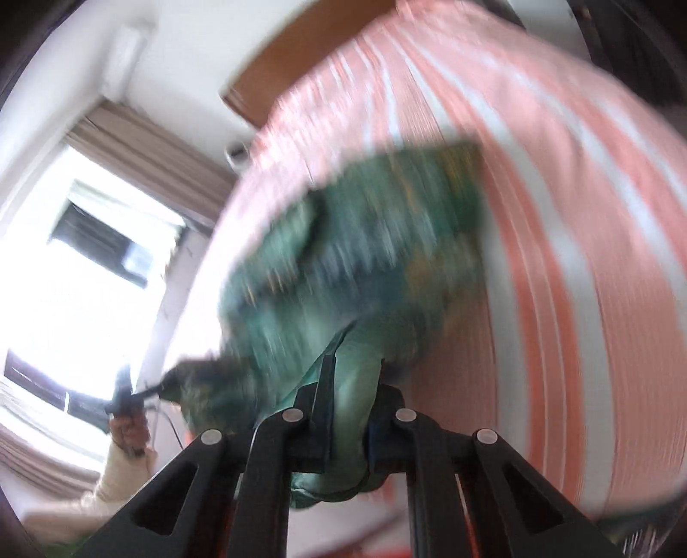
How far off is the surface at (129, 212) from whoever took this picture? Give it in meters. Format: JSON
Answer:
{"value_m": 2.030}
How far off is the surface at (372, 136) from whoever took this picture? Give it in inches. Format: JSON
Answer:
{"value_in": 22.1}
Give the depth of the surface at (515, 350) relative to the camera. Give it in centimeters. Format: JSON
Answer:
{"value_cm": 19.2}
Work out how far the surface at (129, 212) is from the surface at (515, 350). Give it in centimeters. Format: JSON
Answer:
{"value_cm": 319.0}
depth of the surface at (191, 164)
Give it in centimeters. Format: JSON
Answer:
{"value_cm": 201.8}
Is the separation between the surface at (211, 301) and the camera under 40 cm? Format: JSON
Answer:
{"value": false}
